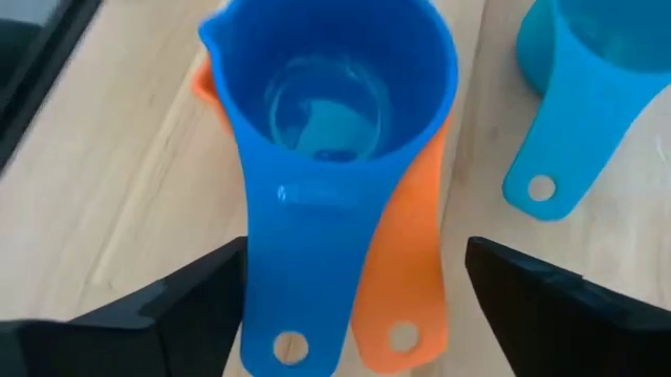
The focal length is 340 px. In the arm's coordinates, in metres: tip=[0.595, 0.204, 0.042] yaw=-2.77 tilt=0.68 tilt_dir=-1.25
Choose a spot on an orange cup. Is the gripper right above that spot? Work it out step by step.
Orange cup: pixel (408, 261)
Going straight down, the gripper lands at: (366, 247)
Offset right in the picture ~ 0.011 m
Offset up in the picture ~ -0.005 m
Picture right, in the arm's axes = (cos(yaw), sin(yaw)) = (cos(-2.77), sin(-2.77)) = (-0.932, -0.363)
Picture up, in the arm's axes = (-sin(yaw), cos(yaw)) = (0.363, -0.932)
Move = offset right * picture right + offset up * picture up = 0.011 * (-0.932, -0.363) + (-0.005) * (0.363, -0.932) = (-0.012, 0.001) m
New position = tip + move = (0.595, 0.204) + (-0.012, 0.001) = (0.583, 0.205) m
Length of the move = sqrt((-0.012)**2 + 0.001**2) = 0.012 m
Lined up (within 0.02 m)? 0.012 < 0.02, so yes
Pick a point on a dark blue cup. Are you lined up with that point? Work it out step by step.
Dark blue cup: pixel (334, 115)
Going straight down, the gripper lands at: (366, 247)
Offset right in the picture ~ -0.010 m
Offset up in the picture ~ 0.050 m
Picture right, in the arm's axes = (cos(yaw), sin(yaw)) = (cos(-2.77), sin(-2.77)) = (-0.932, -0.363)
Picture up, in the arm's axes = (-sin(yaw), cos(yaw)) = (0.363, -0.932)
Move = offset right * picture right + offset up * picture up = -0.010 * (-0.932, -0.363) + 0.050 * (0.363, -0.932) = (0.027, -0.043) m
New position = tip + move = (0.595, 0.204) + (0.027, -0.043) = (0.622, 0.161) m
Length of the move = sqrt(0.027**2 + (-0.043)**2) = 0.051 m
Lined up (within 0.02 m)? 0.051 >= 0.02, so no
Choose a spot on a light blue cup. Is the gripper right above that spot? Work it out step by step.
Light blue cup: pixel (598, 72)
Going straight down, the gripper lands at: (366, 247)
Offset right in the picture ~ 0.092 m
Offset up in the picture ~ 0.069 m
Picture right, in the arm's axes = (cos(yaw), sin(yaw)) = (cos(-2.77), sin(-2.77)) = (-0.932, -0.363)
Picture up, in the arm's axes = (-sin(yaw), cos(yaw)) = (0.363, -0.932)
Move = offset right * picture right + offset up * picture up = 0.092 * (-0.932, -0.363) + 0.069 * (0.363, -0.932) = (-0.061, -0.098) m
New position = tip + move = (0.595, 0.204) + (-0.061, -0.098) = (0.534, 0.106) m
Length of the move = sqrt((-0.061)**2 + (-0.098)**2) = 0.115 m
Lined up (within 0.02 m)? 0.115 >= 0.02, so no
